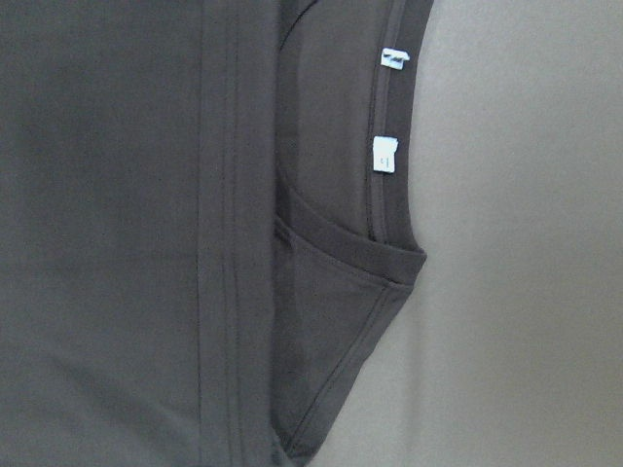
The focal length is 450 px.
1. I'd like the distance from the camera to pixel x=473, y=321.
~24.6 centimeters
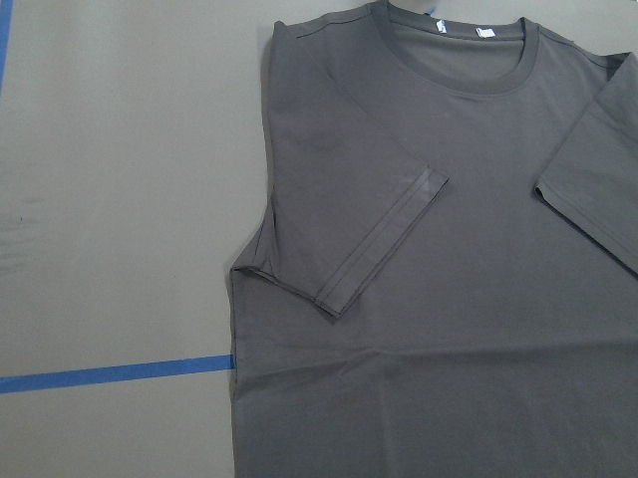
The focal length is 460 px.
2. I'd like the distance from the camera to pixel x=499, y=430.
~34.8 centimeters
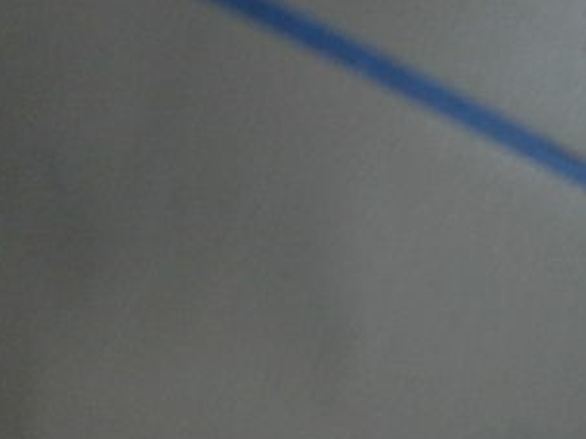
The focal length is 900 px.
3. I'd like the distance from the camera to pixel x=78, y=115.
~27.0 centimeters
